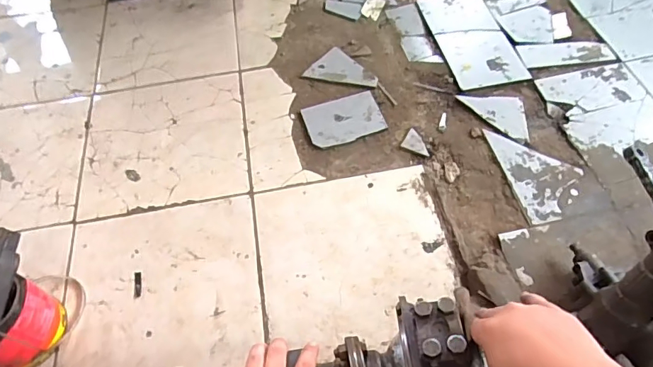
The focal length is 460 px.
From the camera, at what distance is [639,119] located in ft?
3.434

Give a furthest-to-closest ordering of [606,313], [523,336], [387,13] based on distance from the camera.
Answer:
[387,13]
[606,313]
[523,336]

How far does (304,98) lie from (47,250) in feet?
2.174

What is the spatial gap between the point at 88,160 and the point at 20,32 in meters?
0.536

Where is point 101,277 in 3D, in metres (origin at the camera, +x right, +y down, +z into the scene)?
(-0.454, 0.189, 0.928)

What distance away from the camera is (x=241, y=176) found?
104.8cm

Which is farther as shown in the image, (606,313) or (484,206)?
(484,206)

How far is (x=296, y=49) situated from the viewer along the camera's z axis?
121.4 cm

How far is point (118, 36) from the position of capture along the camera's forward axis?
1.246 meters

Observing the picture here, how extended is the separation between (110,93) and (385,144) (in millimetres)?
704

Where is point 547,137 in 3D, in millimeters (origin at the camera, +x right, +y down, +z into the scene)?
(507, -105, 1053)

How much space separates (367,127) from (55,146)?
74.4 centimetres

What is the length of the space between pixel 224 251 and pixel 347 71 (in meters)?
0.545

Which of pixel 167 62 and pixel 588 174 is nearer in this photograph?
pixel 588 174

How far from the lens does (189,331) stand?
0.876 m

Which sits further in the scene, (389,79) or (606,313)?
(389,79)

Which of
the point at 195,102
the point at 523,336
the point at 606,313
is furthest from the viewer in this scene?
the point at 195,102

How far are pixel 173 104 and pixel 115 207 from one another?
0.961 ft

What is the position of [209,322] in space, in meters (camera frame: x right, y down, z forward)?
(-0.226, 0.267, 0.887)

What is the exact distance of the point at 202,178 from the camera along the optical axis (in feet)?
3.442

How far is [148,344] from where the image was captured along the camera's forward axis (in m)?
0.856

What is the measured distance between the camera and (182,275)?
937 mm

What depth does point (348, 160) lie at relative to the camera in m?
1.053
